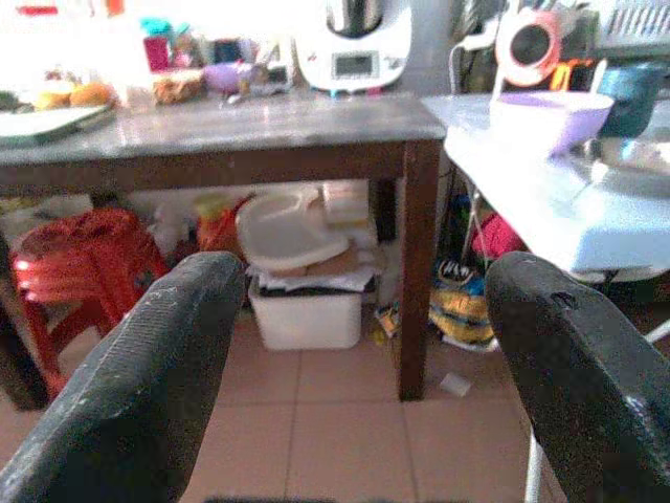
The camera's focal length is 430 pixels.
1. If this photo were printed on thin paper and viewed from the back against a light, which side would the bowl seen at (538, 123) be on, right or left?
left
2. Suppose a half-photo thumbnail must exclude the bowl seen at (538, 123). Which half, left or right, should it show?
left
